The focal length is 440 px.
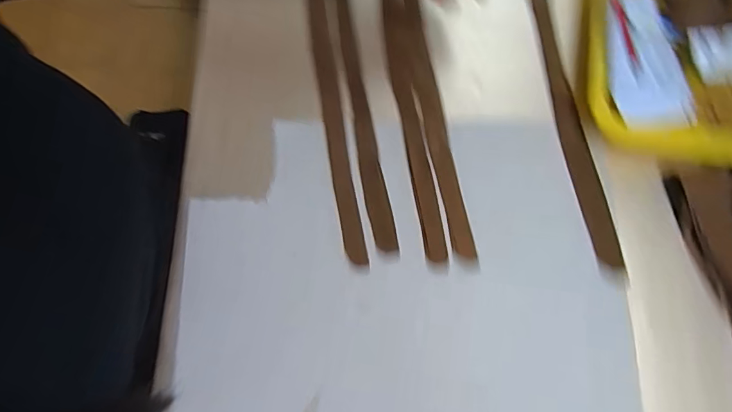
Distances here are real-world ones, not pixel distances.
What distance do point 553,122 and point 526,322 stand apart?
0.629ft

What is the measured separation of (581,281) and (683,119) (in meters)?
0.193

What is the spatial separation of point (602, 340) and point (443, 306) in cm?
14.5

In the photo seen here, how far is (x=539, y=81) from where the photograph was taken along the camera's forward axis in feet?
1.417

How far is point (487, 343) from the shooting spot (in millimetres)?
395

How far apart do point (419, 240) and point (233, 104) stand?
23.6cm

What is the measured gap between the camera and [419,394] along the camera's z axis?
0.397 m

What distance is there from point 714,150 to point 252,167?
1.390 feet

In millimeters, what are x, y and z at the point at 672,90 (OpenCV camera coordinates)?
(307, -116, 428)

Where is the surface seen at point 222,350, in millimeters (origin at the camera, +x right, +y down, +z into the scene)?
(-127, 128, 400)

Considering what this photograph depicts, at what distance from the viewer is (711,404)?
391 mm

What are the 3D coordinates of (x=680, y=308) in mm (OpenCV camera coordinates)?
(288, 94, 402)

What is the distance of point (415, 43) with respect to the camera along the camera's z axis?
1.431ft

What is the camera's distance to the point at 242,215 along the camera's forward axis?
0.416m

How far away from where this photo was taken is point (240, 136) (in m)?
0.444

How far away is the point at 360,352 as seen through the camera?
407 mm

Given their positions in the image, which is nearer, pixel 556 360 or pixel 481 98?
pixel 556 360

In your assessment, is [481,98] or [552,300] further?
[481,98]

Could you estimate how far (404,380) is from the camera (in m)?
0.401

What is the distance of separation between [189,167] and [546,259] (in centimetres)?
35.0
